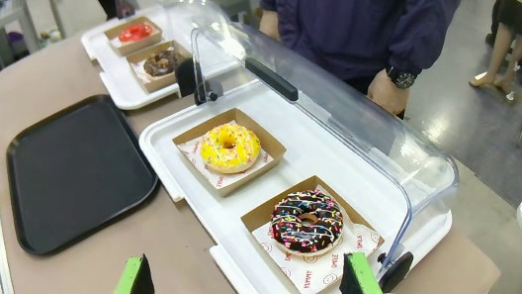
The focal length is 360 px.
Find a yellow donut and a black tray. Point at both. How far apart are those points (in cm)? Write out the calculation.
Yellow donut: pixel (230, 147), depth ~ 56.8 cm
Black tray: pixel (78, 169), depth ~ 57.2 cm
Gap in the image plane ~ 28.1 cm
Depth gap = 57.2 - 56.8 = 0.4 cm
Total distance = sqrt(gap in the image plane**2 + depth gap**2) = sqrt(28.1**2 + 0.4**2) = 28.1 cm
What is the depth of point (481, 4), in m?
3.28
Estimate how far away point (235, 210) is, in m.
0.51
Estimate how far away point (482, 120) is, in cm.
190.1
